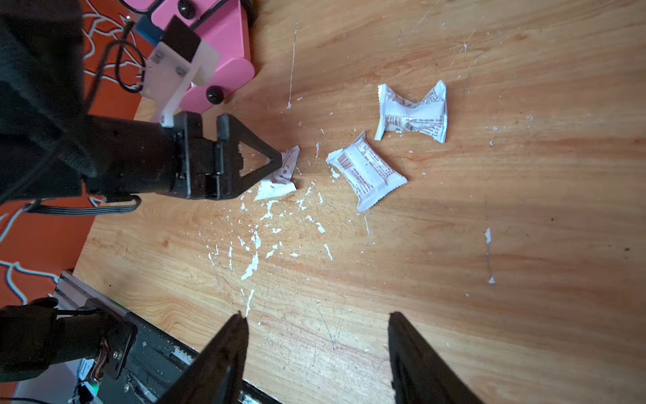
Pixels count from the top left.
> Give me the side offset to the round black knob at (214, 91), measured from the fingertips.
19.0 cm to the left.
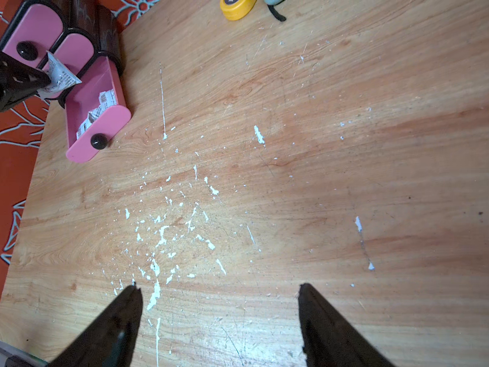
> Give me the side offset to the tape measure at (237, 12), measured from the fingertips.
2.7 cm to the right.
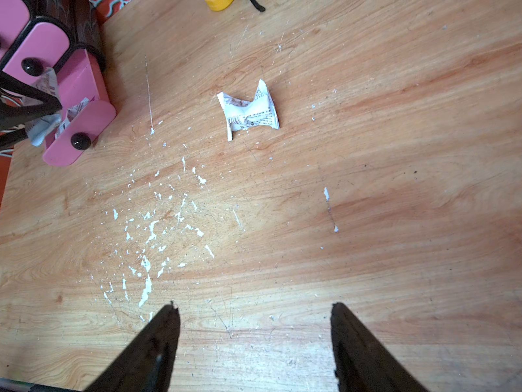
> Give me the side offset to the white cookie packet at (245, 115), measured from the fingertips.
1.1 cm to the left.
